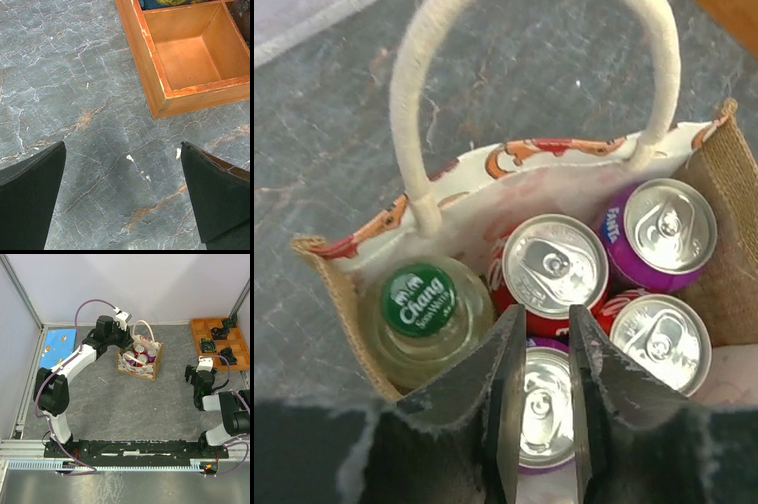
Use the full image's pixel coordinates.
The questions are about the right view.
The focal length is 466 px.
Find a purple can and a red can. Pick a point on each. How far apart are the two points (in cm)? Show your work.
Purple can: at (543, 401), depth ≈ 21.2 cm
Red can: at (554, 264), depth ≈ 23.3 cm
Offset in the image plane ≈ 6.2 cm
Depth offset = 23.3 - 21.2 = 2.1 cm
Total distance = √(offset in the image plane² + depth offset²) = √(6.2² + 2.1²) = 6.5 cm
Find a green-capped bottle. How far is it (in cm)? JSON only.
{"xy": [418, 303], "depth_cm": 16.1}
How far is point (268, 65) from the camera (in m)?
0.349
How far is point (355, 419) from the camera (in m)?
0.039
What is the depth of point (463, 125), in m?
0.368
